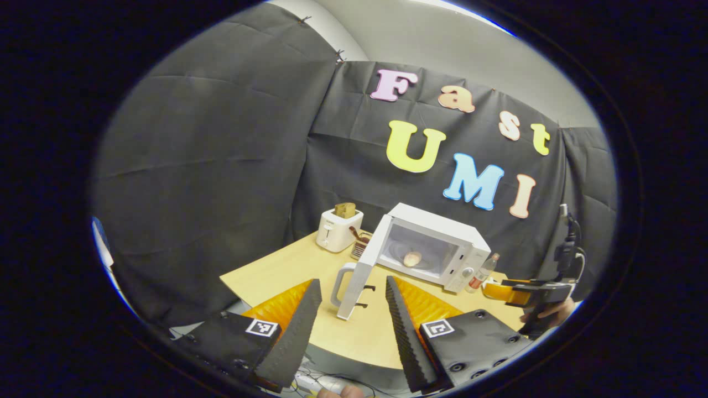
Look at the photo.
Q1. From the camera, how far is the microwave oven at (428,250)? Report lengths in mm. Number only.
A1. 751

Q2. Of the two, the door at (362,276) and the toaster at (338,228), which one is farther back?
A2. toaster

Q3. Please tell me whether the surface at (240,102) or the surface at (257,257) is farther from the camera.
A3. surface at (257,257)

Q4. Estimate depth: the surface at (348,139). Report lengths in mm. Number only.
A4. 1050

